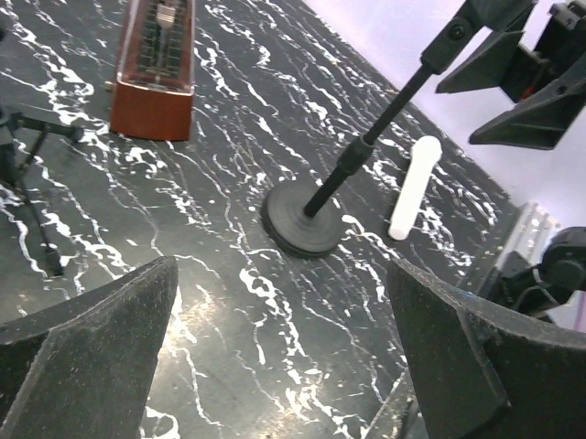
Determine how far the end effector tips are from the empty stand at x=304, y=225.
a: 29 cm
b: 8 cm
c: 16 cm
Answer:
a
